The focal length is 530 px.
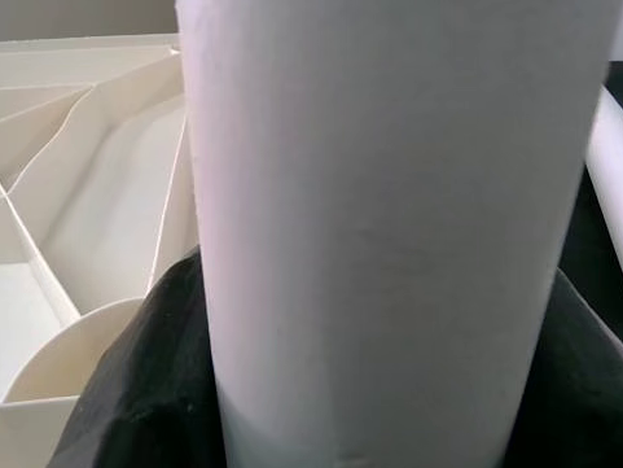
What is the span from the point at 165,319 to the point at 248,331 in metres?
0.016

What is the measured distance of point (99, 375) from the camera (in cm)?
6.2

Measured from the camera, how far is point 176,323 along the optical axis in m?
0.063

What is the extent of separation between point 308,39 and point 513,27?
17 mm

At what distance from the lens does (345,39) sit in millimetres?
42

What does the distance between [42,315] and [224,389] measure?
0.613 feet

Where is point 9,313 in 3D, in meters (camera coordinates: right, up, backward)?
(-0.127, -0.033, -0.216)

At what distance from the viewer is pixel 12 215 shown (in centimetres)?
22.4

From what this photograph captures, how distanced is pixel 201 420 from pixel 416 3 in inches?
1.87

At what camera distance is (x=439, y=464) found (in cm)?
5.7

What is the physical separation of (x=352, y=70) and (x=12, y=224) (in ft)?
0.761

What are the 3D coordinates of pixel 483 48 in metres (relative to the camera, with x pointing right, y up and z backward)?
(0.014, 0.015, -0.042)

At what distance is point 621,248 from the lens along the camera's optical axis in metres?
0.235

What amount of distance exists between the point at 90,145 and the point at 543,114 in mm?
330

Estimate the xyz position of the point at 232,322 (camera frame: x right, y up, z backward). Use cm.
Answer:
(-0.8, -0.9, -5.4)

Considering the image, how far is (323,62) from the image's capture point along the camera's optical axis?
0.044m

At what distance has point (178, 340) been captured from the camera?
0.061m

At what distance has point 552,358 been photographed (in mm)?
59
